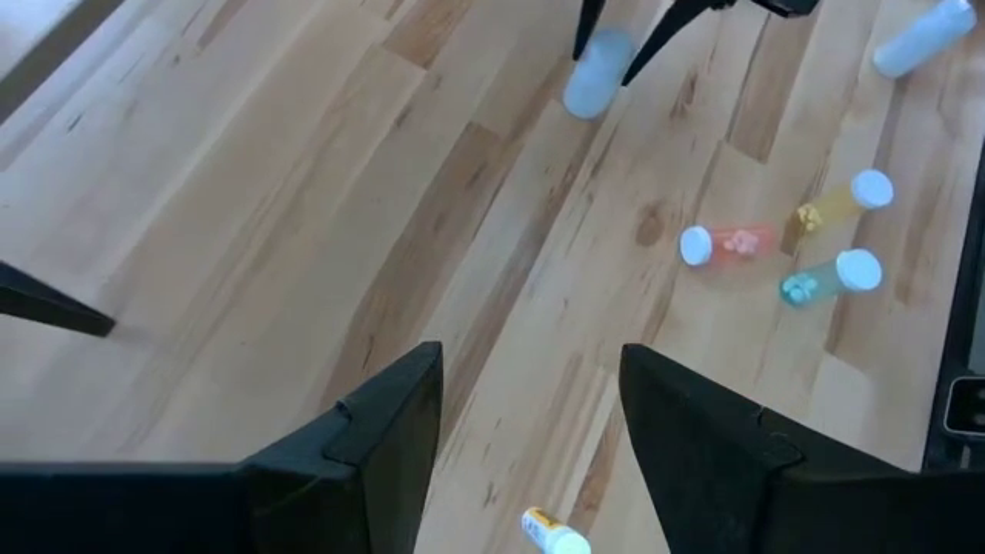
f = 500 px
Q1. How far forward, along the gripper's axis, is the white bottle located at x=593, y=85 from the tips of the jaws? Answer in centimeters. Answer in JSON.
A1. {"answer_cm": 27.3}

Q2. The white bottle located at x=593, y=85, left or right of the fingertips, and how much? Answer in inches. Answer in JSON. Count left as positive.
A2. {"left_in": -2.2}

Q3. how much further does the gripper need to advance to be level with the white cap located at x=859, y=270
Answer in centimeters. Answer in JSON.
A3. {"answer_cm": 20.1}

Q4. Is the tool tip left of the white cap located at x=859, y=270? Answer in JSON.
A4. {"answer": true}

